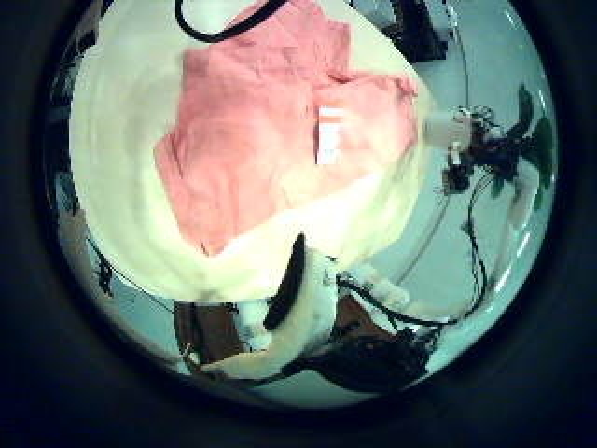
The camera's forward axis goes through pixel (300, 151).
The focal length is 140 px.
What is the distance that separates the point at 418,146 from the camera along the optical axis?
1.418 ft

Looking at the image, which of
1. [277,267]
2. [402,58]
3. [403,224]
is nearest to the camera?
[277,267]

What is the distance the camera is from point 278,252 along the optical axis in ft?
0.801

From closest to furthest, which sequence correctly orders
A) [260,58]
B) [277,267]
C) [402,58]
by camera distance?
[260,58], [277,267], [402,58]

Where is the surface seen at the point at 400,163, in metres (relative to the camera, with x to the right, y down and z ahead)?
(0.305, 0.037, 0.376)

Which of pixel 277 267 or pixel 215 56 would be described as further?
pixel 277 267

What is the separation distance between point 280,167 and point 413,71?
499mm

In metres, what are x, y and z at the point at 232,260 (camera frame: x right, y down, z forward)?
(-0.126, 0.202, 0.202)

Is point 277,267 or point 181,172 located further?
point 277,267

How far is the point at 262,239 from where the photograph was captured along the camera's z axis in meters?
0.221

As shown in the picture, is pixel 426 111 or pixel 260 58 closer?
pixel 260 58

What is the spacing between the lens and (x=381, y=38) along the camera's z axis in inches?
9.78

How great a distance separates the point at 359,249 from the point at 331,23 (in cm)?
60.2

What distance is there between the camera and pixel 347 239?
0.341m

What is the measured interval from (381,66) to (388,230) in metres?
0.595

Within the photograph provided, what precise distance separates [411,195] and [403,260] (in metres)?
0.940

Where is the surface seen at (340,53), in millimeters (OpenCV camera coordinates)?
(66, -163, 200)

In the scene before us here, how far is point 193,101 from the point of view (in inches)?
5.19

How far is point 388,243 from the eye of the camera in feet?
1.775

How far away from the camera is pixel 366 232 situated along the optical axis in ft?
1.249

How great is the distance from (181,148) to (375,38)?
16.52 inches

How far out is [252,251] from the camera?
0.711 feet

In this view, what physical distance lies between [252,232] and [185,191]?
0.125 m
